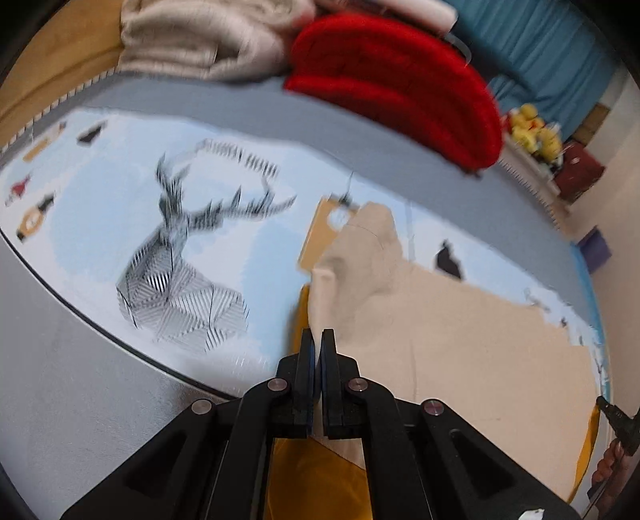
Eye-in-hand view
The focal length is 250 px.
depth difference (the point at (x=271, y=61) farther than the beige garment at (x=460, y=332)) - 178 millimetres.
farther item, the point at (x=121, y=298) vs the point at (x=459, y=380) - The point at (x=459, y=380).
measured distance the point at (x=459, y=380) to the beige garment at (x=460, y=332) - 50 millimetres.
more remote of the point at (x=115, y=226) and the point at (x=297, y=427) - The point at (x=115, y=226).
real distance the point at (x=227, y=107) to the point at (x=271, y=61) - 192 millimetres.
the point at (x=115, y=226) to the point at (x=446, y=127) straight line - 646 millimetres.
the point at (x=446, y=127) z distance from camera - 452 millimetres.
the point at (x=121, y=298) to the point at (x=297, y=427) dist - 184 millimetres.
